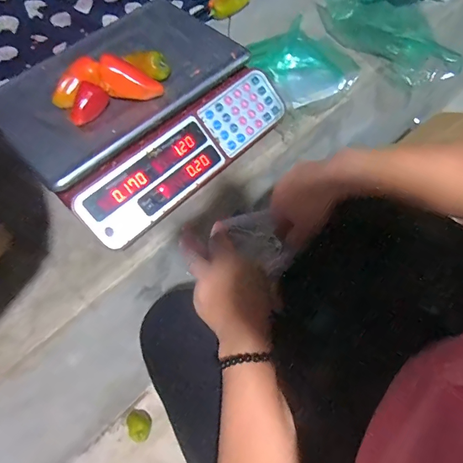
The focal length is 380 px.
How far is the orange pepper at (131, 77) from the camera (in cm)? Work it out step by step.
Endpoints: (99, 57), (161, 96)
Physical size ≈ 9.9 cm
Size in pixels = sqrt((161 - 99)^2 + (96 - 57)^2) = 73 px
Depth = focal length * physical size / size in pixels = 380 * 9.9 / 73 = 51.5 cm
